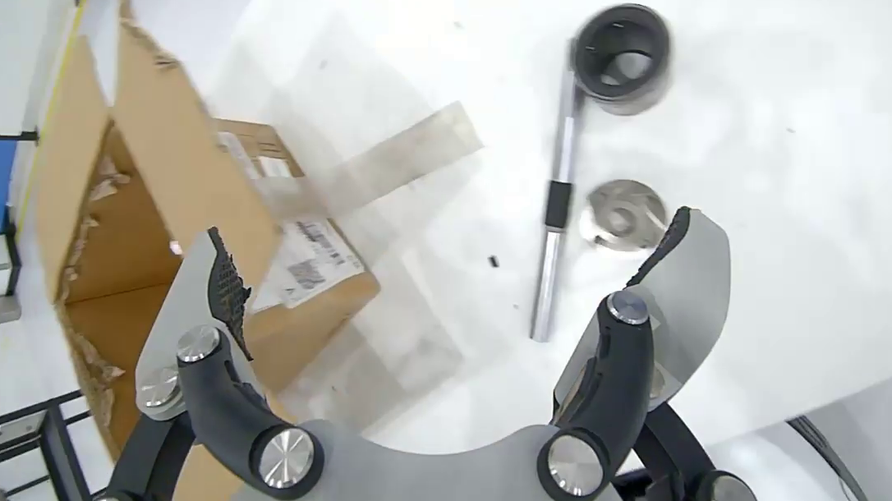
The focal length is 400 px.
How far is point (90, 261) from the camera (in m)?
0.445
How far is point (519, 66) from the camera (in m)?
0.310
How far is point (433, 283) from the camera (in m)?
0.364
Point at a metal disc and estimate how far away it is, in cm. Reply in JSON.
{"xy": [618, 212], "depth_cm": 25.8}
